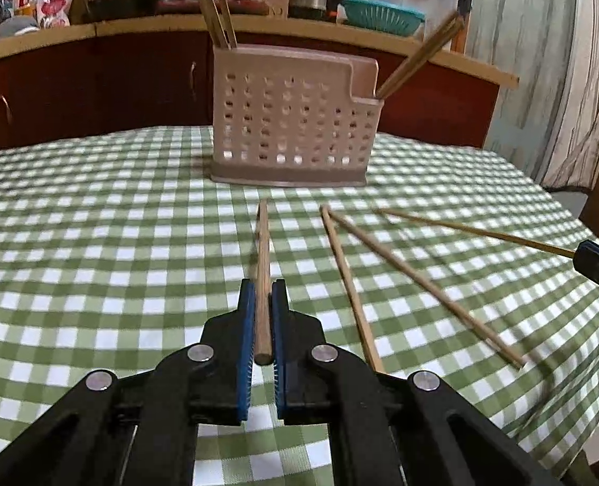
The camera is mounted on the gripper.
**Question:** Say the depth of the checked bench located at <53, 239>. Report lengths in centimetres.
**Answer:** ~23.0 centimetres

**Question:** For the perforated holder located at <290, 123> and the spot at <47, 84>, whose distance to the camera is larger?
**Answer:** the spot at <47, 84>

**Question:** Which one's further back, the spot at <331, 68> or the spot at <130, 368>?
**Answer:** the spot at <331, 68>

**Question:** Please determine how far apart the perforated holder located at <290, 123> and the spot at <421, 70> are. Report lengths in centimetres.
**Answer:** ~52.6 centimetres

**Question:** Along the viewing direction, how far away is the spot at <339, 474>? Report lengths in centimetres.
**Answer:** ~5.1 centimetres

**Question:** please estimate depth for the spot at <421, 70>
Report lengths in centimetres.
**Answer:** ~64.6 centimetres

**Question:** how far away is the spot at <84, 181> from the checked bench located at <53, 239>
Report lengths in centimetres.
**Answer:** ~11.0 centimetres

